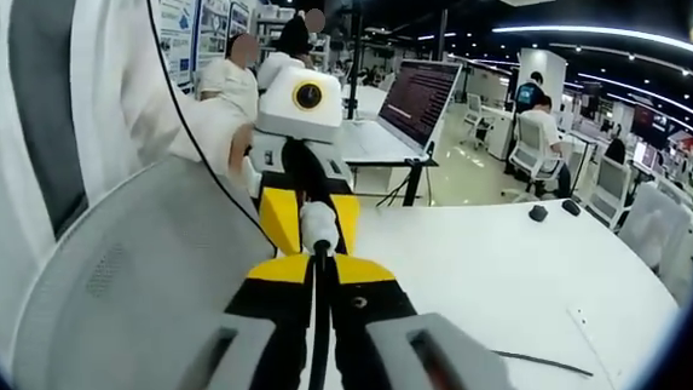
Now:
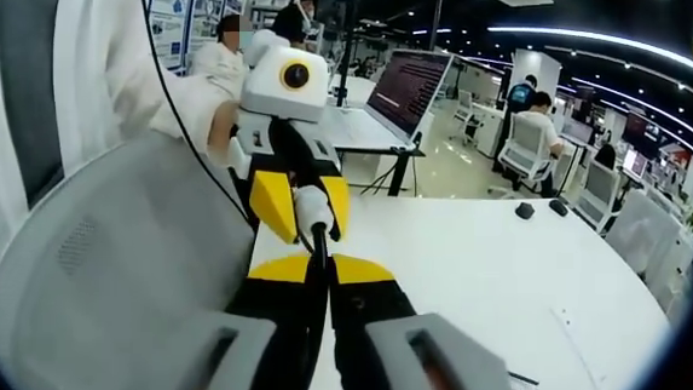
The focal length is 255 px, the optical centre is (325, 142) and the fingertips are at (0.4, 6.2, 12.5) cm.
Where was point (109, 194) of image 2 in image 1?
[133, 220]
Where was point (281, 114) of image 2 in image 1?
[295, 135]
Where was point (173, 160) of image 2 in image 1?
[192, 183]
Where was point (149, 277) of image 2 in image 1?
[173, 298]
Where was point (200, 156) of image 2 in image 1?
[218, 179]
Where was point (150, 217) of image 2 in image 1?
[173, 241]
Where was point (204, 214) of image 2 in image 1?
[225, 234]
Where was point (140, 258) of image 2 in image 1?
[165, 280]
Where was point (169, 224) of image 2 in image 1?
[192, 247]
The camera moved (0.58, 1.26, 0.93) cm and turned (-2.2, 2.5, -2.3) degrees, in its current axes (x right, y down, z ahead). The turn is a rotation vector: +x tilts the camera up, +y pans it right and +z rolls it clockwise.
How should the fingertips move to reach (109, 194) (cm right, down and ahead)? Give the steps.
Match in image 1: (133, 220)
Lens distortion: too large to triangulate
Estimated depth ≈ 17.6 cm
Right of the camera ≈ -20.8 cm
Down from the camera ≈ 5.0 cm
Offset = (right, down, depth) - fingertips = (-20.8, 5.0, 17.6) - (0.4, 6.2, 12.5) = (-21.2, -1.2, 5.1) cm
Is that point where the fingertips would close? no
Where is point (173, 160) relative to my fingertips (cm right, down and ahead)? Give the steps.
Match in image 1: (192, 183)
Lens distortion: too large to triangulate
Estimated depth ≈ 28.1 cm
Right of the camera ≈ -19.2 cm
Down from the camera ≈ 2.3 cm
Offset = (right, down, depth) - fingertips = (-19.2, 2.3, 28.1) - (0.4, 6.2, 12.5) = (-19.6, -3.9, 15.6) cm
Is that point where the fingertips would close? no
